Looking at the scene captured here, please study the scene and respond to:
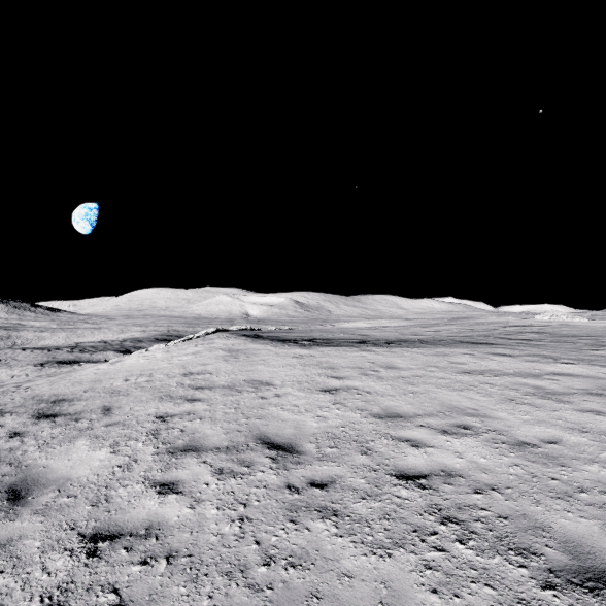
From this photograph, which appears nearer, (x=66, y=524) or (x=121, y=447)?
(x=66, y=524)

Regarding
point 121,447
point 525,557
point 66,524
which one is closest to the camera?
point 525,557

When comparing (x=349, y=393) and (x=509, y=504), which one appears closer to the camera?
(x=509, y=504)

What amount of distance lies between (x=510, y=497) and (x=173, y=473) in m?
4.90

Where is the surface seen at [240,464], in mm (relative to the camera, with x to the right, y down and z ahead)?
(-1036, 2712, 5453)

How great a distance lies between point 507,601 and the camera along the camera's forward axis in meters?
2.83

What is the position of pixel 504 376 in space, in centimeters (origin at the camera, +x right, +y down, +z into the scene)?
(567, 213, 928)

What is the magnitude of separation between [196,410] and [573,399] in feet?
29.0

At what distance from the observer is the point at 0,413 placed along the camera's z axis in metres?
10.3

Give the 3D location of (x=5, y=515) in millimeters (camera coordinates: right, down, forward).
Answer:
(-4134, 2986, 4547)

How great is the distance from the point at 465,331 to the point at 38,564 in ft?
73.5

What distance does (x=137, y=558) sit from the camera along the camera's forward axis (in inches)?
140

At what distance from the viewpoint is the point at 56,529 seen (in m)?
4.16

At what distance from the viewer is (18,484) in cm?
545

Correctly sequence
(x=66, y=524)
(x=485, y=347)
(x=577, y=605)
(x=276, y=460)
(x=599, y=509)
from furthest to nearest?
1. (x=485, y=347)
2. (x=276, y=460)
3. (x=66, y=524)
4. (x=599, y=509)
5. (x=577, y=605)

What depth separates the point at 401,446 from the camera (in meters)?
5.72

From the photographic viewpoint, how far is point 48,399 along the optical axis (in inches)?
452

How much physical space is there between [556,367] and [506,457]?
6346 mm

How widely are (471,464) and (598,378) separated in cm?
639

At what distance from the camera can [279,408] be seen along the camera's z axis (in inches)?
312

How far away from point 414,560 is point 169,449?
462 centimetres

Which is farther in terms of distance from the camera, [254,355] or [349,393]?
[254,355]

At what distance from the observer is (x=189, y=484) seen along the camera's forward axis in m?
4.93
